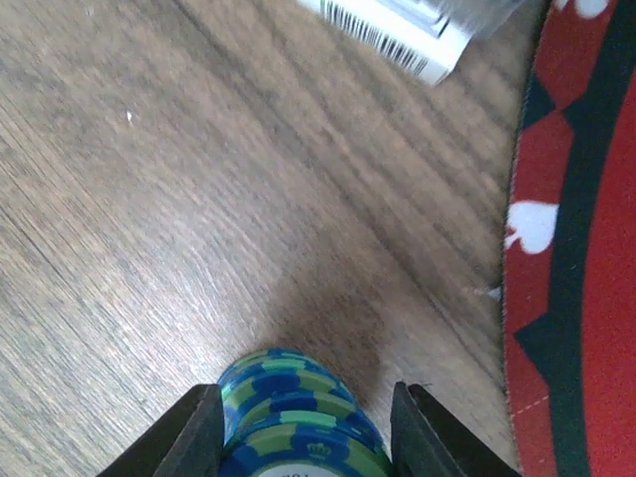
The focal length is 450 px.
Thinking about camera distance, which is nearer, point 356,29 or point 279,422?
point 279,422

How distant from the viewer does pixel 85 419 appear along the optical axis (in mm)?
130

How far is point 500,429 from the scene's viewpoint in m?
0.128

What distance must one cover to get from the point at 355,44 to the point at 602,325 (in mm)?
99

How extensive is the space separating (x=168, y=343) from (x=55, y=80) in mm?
79

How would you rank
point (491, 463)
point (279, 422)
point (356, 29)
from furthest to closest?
1. point (356, 29)
2. point (279, 422)
3. point (491, 463)

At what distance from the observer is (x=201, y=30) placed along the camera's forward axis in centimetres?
11.7

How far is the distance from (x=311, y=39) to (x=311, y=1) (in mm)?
10

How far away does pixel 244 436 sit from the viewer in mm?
82

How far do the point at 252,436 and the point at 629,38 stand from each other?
12.7 centimetres

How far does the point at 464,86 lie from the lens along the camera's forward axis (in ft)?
0.384

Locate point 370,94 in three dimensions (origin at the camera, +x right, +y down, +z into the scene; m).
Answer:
(0.013, -0.038, 0.118)

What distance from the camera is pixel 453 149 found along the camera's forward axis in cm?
11.9

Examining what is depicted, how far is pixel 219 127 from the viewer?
0.119 metres

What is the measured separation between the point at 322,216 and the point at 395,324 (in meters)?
0.036

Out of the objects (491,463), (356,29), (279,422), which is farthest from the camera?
(356,29)

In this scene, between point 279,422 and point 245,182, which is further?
point 245,182

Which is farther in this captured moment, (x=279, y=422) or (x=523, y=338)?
(x=523, y=338)

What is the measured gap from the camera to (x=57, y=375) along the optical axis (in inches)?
5.06

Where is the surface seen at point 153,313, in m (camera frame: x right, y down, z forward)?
(-0.047, 0.022, 0.126)

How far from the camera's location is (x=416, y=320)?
0.124 meters

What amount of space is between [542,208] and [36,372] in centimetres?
15.1

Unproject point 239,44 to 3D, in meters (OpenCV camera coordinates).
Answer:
(-0.021, -0.051, 0.117)
